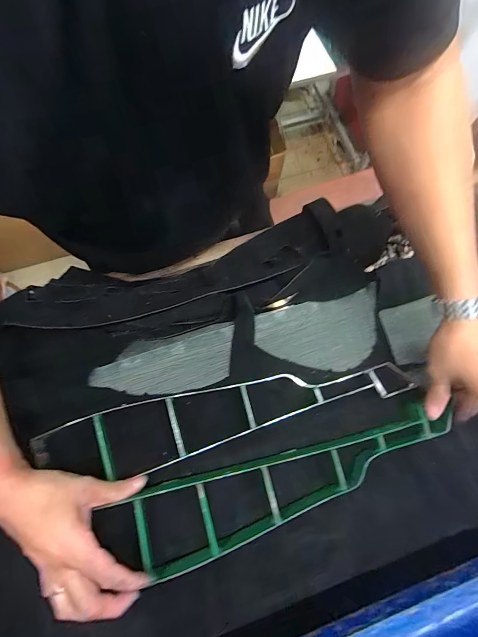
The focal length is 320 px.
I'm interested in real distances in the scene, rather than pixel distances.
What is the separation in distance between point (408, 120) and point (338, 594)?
0.502 m

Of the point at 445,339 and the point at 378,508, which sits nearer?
the point at 445,339

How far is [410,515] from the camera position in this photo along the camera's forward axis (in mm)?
400

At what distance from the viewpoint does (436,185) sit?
0.321 meters

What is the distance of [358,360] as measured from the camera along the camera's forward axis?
46.1 cm

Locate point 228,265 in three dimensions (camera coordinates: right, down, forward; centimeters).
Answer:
(-1.7, -8.5, 50.5)

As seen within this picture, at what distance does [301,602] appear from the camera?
360mm

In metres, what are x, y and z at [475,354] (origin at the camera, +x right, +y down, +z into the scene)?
(0.250, 0.038, 0.338)

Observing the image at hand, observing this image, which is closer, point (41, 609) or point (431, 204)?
point (431, 204)

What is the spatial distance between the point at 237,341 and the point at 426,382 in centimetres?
26.9

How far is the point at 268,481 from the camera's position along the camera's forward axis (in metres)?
0.376

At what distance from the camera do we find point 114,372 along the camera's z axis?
1.466 feet

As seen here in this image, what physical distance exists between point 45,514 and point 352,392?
0.371 meters

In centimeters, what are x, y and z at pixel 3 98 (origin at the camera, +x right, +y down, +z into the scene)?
(-12.2, -11.5, 16.6)

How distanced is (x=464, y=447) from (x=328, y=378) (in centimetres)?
20.6

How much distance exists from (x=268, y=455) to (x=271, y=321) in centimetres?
18.7

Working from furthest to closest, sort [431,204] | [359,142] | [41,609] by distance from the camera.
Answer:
1. [359,142]
2. [41,609]
3. [431,204]

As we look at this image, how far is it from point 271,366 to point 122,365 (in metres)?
0.212

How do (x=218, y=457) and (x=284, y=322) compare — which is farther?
(x=284, y=322)

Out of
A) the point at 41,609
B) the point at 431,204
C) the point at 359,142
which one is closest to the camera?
the point at 431,204

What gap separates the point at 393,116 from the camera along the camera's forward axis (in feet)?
1.025

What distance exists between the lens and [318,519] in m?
0.403

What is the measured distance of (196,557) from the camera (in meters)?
0.362
